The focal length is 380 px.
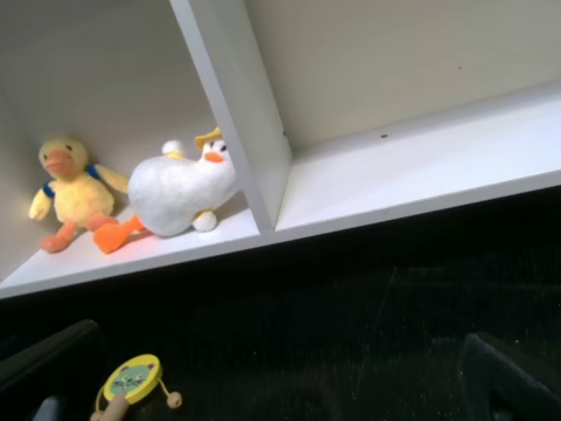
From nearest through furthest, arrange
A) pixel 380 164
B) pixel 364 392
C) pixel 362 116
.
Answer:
pixel 364 392 < pixel 380 164 < pixel 362 116

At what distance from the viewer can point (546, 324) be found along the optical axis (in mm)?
266

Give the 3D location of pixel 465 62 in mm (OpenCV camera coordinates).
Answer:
(217, -173, 441)

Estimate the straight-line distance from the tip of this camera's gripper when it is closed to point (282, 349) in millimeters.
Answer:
244

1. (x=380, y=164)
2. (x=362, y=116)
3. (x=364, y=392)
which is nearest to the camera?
(x=364, y=392)

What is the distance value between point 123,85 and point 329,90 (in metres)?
0.25

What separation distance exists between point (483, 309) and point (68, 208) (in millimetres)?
464

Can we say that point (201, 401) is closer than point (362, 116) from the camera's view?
Yes

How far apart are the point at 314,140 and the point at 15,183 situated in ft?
1.23

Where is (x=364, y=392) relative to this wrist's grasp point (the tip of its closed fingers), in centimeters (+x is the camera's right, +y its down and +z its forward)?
(5.7, 10.0, 17.2)

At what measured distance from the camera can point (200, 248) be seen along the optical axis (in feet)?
1.17

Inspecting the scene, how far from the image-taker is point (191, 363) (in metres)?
0.34

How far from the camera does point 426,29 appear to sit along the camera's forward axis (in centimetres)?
42.7

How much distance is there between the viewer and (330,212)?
34.1 cm

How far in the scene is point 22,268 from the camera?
1.470ft

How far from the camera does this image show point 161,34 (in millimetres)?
435

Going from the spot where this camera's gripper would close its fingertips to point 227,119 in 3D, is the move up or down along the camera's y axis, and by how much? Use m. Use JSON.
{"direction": "up", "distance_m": 0.104}

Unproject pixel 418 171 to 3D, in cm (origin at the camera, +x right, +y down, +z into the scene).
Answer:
(13.0, -3.7, 35.6)

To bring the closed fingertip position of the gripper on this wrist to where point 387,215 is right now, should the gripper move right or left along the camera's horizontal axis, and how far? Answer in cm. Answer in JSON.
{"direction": "right", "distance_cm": 8.8}

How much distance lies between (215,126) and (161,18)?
13.2cm

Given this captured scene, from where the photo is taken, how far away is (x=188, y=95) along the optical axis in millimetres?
465

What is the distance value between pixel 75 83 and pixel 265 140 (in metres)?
0.26

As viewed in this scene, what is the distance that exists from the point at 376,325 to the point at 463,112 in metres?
0.28

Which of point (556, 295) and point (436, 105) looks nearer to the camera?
point (556, 295)

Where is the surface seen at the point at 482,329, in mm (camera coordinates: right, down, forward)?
(152, 89, 281)

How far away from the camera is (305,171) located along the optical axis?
437 mm
